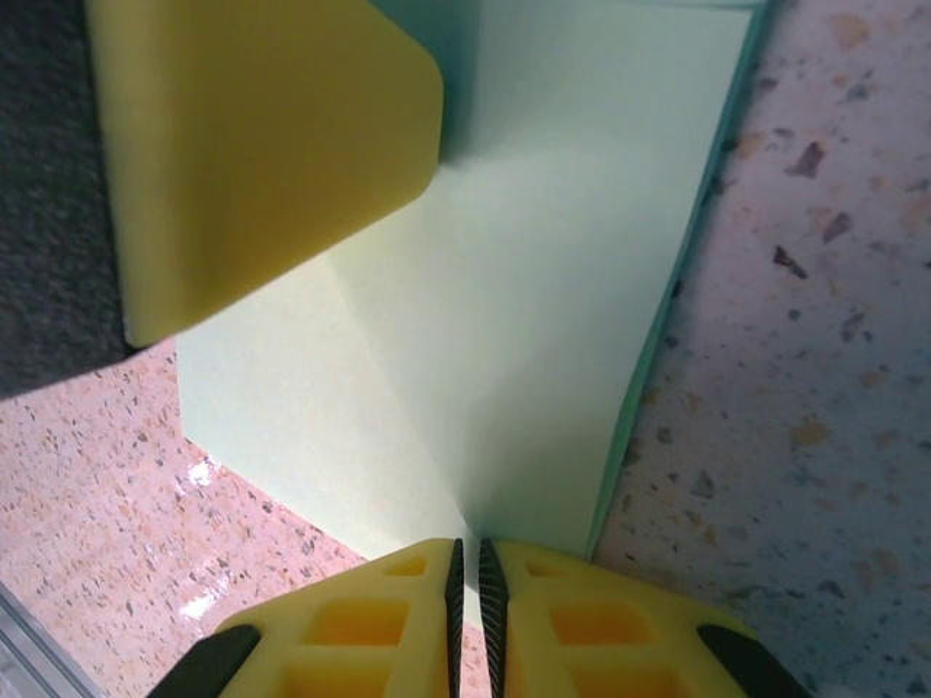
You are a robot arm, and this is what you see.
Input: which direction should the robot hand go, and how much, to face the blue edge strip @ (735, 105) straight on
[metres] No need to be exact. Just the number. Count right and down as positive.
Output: [0.03, -0.07]
